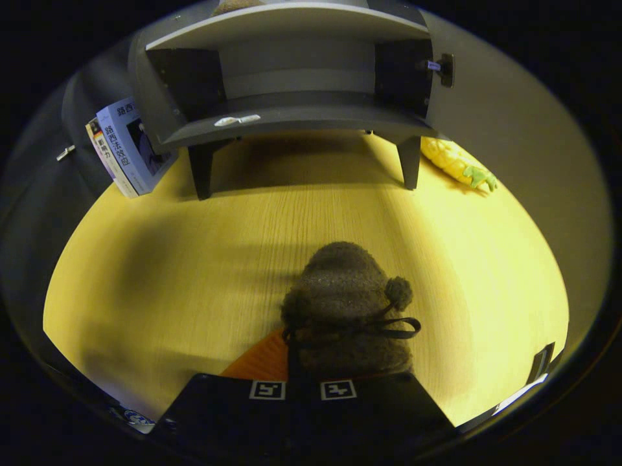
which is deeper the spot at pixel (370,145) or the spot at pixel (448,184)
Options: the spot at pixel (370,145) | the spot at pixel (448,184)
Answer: the spot at pixel (370,145)
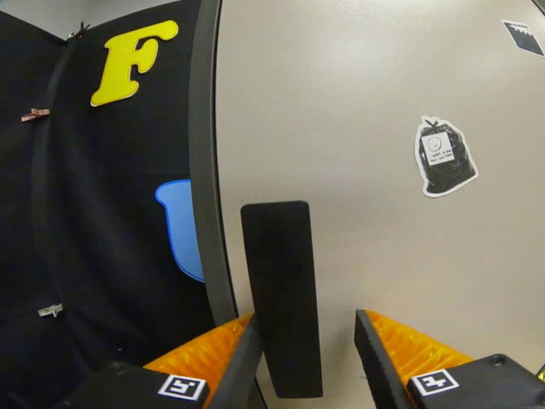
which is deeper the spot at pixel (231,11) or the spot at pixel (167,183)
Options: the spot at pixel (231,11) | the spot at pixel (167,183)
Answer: the spot at pixel (167,183)
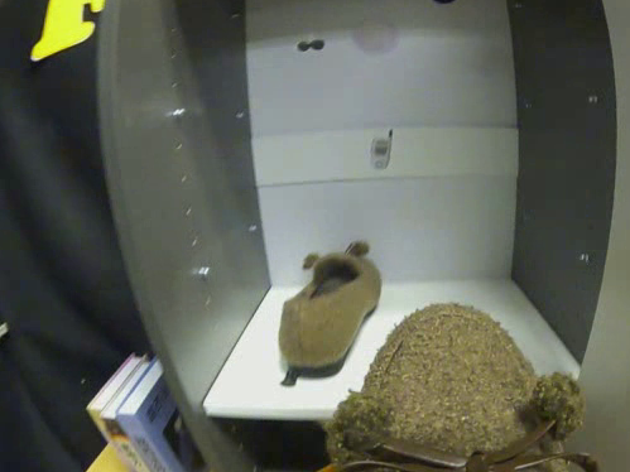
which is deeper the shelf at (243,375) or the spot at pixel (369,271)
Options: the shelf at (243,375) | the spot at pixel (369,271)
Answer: the spot at pixel (369,271)
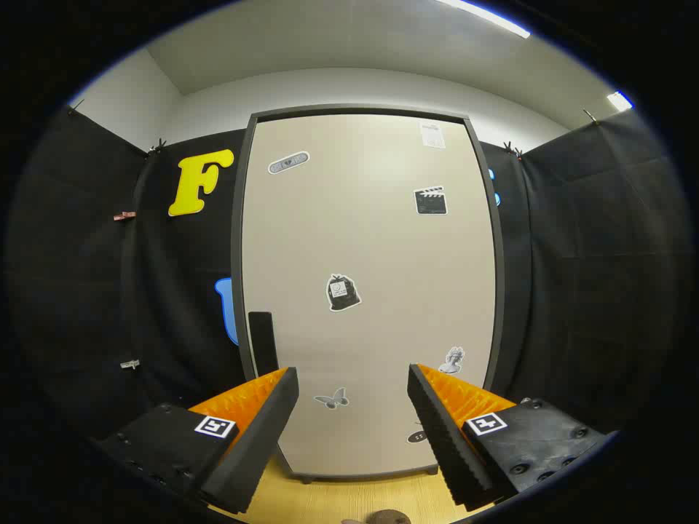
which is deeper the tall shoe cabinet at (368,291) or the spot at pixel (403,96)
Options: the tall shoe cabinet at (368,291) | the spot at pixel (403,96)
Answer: the spot at pixel (403,96)
